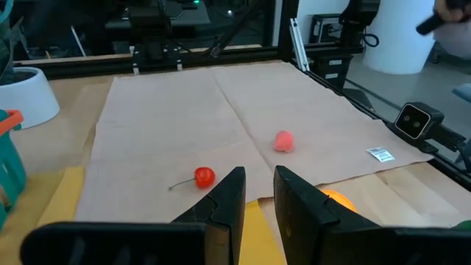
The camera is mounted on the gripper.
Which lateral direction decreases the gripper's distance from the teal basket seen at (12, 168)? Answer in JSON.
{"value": "left"}
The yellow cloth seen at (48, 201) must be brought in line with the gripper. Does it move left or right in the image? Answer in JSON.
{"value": "right"}
